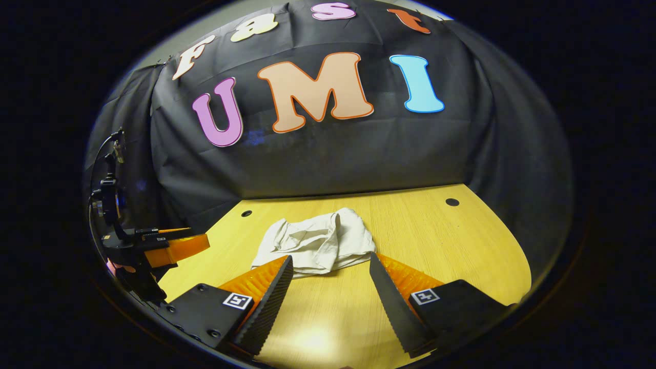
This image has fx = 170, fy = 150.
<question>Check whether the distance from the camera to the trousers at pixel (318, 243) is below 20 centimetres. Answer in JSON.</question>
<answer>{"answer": false}</answer>
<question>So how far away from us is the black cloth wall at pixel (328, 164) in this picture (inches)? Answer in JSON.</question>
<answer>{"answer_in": 24.7}</answer>
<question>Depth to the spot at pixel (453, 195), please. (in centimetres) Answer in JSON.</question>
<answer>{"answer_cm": 52.0}</answer>
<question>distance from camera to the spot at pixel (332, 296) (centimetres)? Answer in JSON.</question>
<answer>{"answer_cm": 28.0}</answer>
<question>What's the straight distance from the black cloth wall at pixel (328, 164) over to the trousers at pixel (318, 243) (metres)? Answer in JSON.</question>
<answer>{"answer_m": 0.369}</answer>
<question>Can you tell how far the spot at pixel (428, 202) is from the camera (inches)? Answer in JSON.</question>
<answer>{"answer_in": 20.7}</answer>
